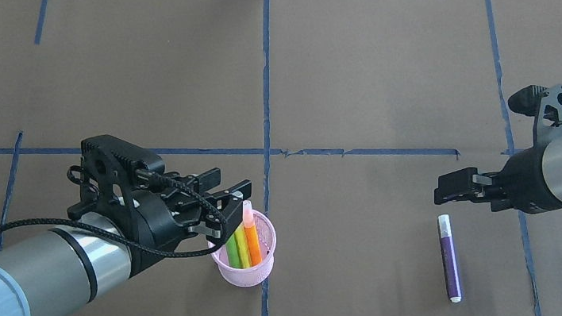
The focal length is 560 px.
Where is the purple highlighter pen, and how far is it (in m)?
(448, 249), 0.833 m
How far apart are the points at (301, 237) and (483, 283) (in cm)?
27.8
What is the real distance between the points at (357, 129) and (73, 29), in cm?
52.7
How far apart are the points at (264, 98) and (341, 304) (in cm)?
36.8
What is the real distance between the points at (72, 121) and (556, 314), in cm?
81.0
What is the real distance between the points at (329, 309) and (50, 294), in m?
0.45
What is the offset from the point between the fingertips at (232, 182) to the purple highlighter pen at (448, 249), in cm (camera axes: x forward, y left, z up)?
17.3, -30.8, -9.0
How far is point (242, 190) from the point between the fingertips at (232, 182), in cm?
3.6
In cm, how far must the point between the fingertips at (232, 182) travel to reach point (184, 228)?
12.4
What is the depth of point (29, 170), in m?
0.89
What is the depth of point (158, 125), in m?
0.91
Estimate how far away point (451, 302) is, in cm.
81.6
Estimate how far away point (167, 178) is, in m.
0.63
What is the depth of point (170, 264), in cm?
82.9
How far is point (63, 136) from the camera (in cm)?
90.1
